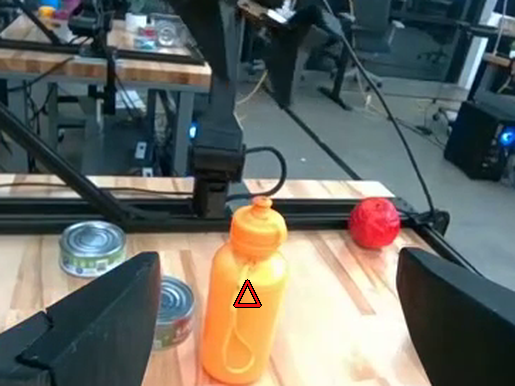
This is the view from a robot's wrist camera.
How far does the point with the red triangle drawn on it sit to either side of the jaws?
1 cm to the left
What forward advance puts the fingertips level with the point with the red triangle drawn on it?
26 cm
